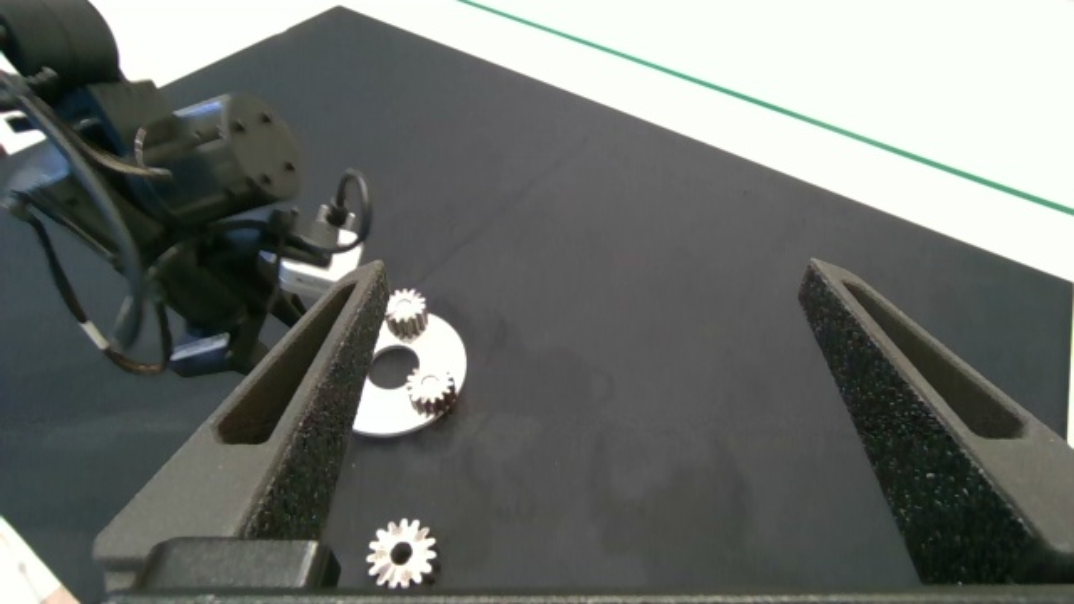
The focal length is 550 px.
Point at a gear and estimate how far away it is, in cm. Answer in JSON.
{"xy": [400, 559], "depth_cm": 41.3}
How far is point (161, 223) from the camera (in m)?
0.295
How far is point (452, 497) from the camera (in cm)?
45.2
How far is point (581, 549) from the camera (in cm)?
42.9
